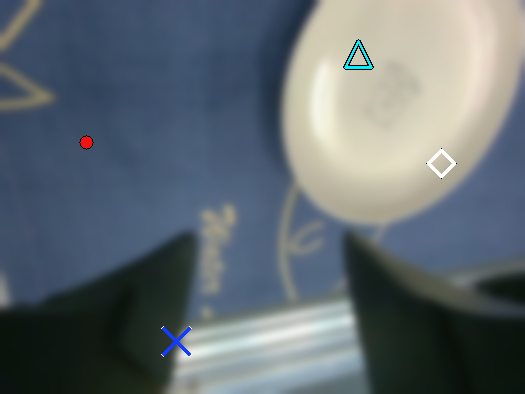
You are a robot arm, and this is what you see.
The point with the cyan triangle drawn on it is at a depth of 22.1 cm.
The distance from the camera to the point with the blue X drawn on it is 11.9 cm.
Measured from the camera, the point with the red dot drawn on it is 19.6 cm away.
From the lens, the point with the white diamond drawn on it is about 28.2 cm away.
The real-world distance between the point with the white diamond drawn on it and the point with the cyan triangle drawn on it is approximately 12.9 cm.
